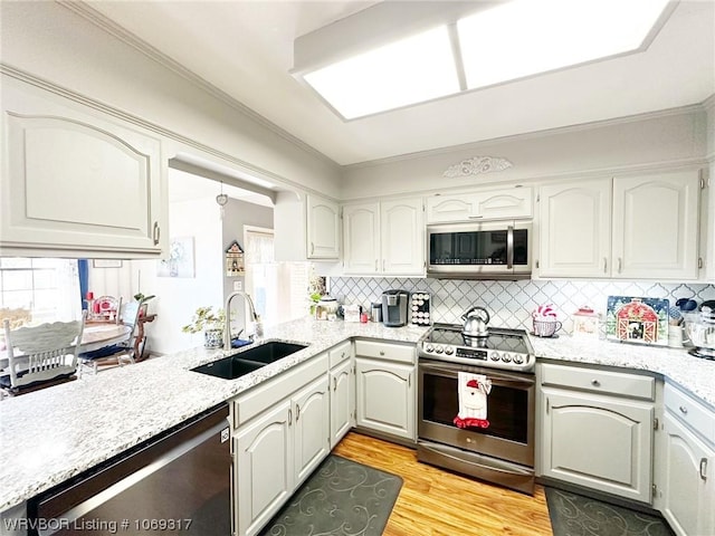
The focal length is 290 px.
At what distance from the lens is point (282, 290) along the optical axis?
4953mm

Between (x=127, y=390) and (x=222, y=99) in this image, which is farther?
(x=222, y=99)

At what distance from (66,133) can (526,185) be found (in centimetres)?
269

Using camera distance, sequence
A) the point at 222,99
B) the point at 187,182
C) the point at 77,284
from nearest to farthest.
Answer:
the point at 222,99
the point at 187,182
the point at 77,284

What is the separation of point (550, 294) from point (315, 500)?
7.58ft

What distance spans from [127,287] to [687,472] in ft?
21.7

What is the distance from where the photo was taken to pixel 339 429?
91.8 inches

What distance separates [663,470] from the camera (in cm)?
165

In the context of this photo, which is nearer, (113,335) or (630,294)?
(630,294)

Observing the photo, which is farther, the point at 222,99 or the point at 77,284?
the point at 77,284

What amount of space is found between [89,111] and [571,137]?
284 centimetres

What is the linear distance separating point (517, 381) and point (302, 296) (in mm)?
3679

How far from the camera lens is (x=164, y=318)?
4.52 m

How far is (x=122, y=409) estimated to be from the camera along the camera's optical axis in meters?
1.17

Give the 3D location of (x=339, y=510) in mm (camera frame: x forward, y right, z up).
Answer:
(1775, -112, -1473)

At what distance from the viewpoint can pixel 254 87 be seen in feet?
5.35

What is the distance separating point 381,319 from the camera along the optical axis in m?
2.93

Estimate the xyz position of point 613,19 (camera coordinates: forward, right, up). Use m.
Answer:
(1.00, 0.88, 0.85)

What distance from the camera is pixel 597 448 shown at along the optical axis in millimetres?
1824

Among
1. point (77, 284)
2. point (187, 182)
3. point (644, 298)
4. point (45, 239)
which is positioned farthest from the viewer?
point (77, 284)

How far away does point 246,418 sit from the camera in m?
1.46

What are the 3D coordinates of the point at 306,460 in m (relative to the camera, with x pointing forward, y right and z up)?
(1.95, -0.34, -1.28)

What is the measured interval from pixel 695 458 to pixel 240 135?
2.95 m
